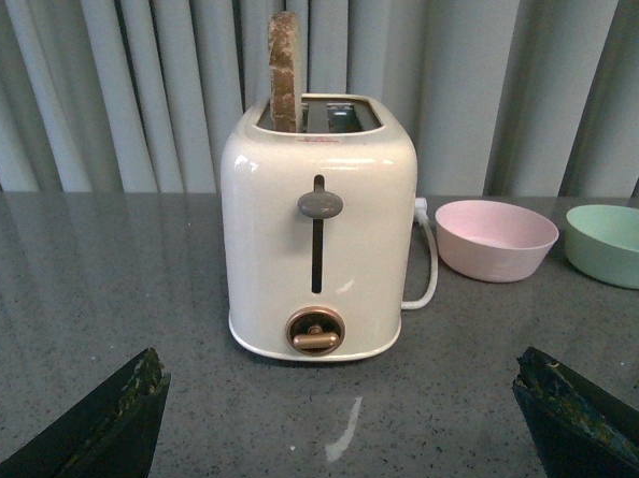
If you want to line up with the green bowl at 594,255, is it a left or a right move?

Right.

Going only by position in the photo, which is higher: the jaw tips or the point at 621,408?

The jaw tips.

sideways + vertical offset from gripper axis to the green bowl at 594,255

Right by 27.8 centimeters, then down by 12.6 centimeters.

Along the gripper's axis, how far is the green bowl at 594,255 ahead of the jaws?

27.8 centimeters.

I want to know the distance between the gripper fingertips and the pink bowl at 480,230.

44.0 centimeters.

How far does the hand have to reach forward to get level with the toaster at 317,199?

13.0 centimeters.

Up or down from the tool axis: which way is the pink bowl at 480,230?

Down.

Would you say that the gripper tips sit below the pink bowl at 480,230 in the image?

Yes.

